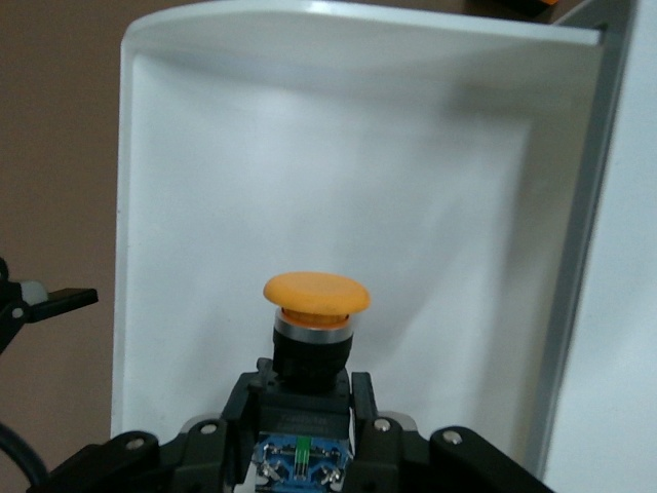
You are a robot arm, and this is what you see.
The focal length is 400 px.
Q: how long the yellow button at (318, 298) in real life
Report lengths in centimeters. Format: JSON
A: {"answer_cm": 3.7}
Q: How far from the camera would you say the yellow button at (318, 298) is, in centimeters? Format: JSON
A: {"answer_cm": 13.9}
